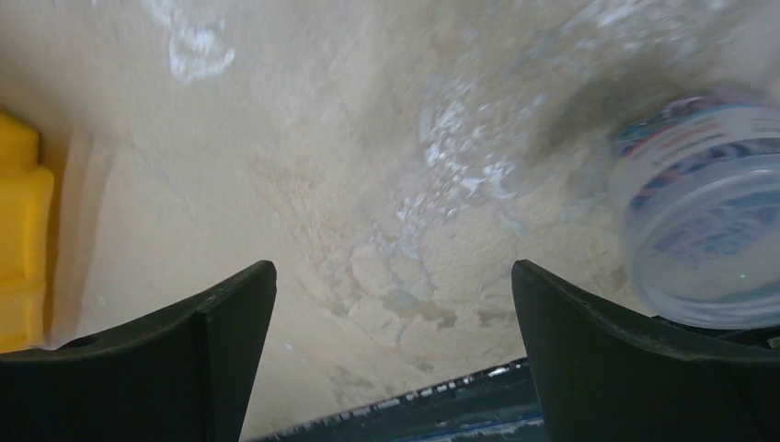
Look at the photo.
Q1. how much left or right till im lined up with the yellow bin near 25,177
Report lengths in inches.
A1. left: 7.0in

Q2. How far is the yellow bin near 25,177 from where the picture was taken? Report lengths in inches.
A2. 7.5in

